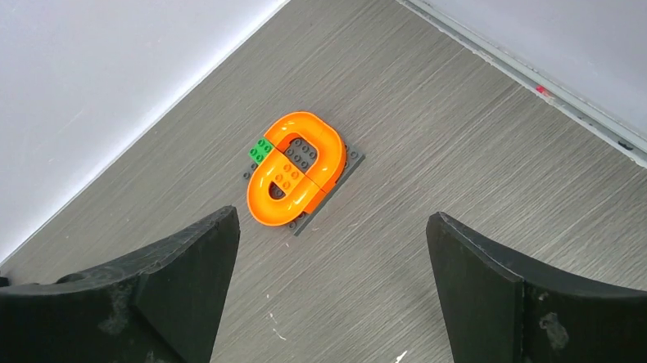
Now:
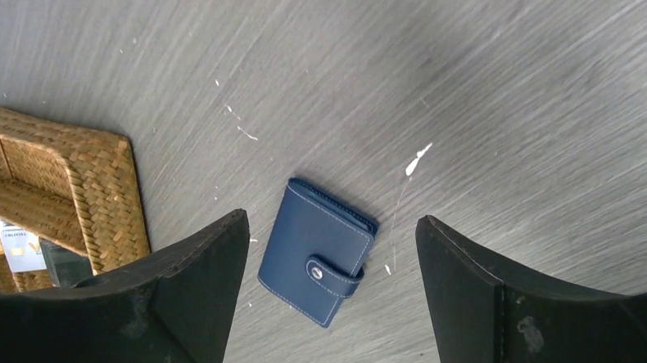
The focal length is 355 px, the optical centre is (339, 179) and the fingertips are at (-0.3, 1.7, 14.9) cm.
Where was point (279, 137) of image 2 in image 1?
[302, 339]
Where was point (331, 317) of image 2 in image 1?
out of view
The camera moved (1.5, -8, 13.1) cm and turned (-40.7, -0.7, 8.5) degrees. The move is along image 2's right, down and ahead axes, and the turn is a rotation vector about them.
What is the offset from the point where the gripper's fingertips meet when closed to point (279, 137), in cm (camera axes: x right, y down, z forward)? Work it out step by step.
Match in image 1: (302, 339)
Lens distortion: small
Without the rotation = (302, 339) rotated by (40.7, 0.7, -8.5) degrees = (312, 78)
Disparity in y = 78 - 137 = -59 px
Pixels from centre = 78 - 179 = -101 px
Depth = (focal length * move down - pixels from centre * move ahead) / disparity = (355 * (-8) - (-101) * 13.1) / (-59) = (-2840 - (-1323.1)) / (-59) = -1516.9 / (-59) = 25.7 cm
Right of the camera = (x - centre x) * depth / focal length = (279 - 339) * 25.7 / 355 = -4.3 cm
Down from the camera = (y - centre y) * depth / focal length = (137 - 179) * 25.7 / 355 = -3.0 cm
From the fingertips = (right, down, depth) - fingertips = (-4.3, -3.0, 25.7) - (-0.3, 1.7, 14.9) = (-4.0, -4.7, 10.8) cm
Between the fingers? no
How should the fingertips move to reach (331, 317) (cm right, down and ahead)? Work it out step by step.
Match in image 1: out of view, so can't triangulate
Estimated depth ~ 28.3 cm
Right of the camera = (x - centre x) * depth / focal length = (331 - 339) * 28.3 / 355 = -0.6 cm
Down from the camera = (y - centre y) * depth / focal length = (317 - 179) * 28.3 / 355 = 11.0 cm
From the fingertips = (right, down, depth) - fingertips = (-0.6, 11.0, 28.3) - (-0.3, 1.7, 14.9) = (-0.3, 9.3, 13.4) cm
Between the fingers? no
